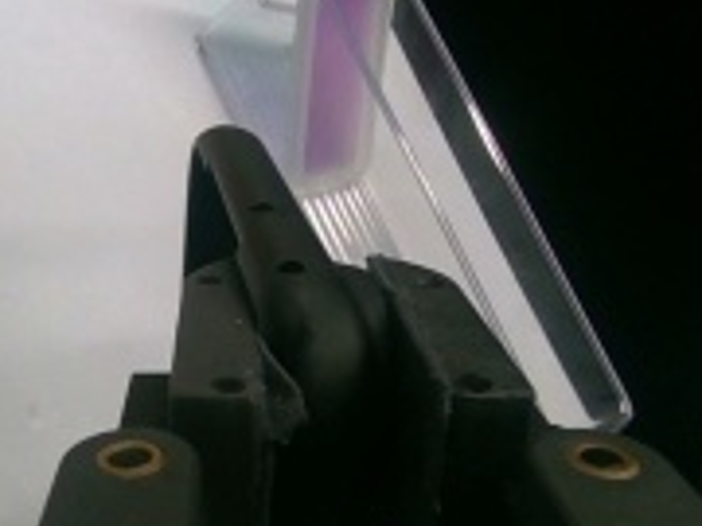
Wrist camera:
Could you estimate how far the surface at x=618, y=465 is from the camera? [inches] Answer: 3.0 inches
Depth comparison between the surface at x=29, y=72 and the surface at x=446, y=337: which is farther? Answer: the surface at x=29, y=72
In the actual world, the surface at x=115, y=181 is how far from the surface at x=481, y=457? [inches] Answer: 10.4 inches
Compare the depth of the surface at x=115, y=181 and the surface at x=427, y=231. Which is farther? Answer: the surface at x=427, y=231
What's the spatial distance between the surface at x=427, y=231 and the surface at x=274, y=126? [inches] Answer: 4.8 inches
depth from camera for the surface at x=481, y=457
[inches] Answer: 3.2 inches
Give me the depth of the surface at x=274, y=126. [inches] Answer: 16.8 inches
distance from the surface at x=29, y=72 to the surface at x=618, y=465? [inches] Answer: 11.4 inches
